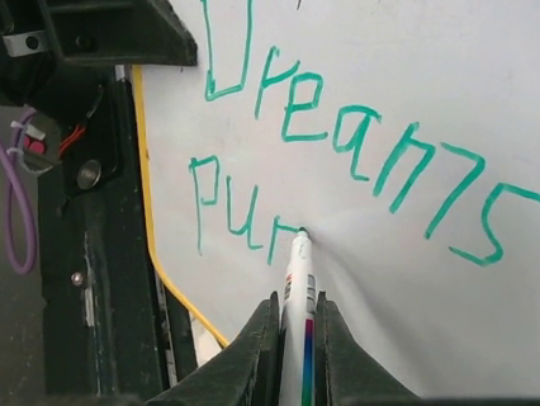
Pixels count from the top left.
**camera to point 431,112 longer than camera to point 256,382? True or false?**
True

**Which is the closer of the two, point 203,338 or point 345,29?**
Point 345,29

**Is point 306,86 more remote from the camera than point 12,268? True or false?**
False

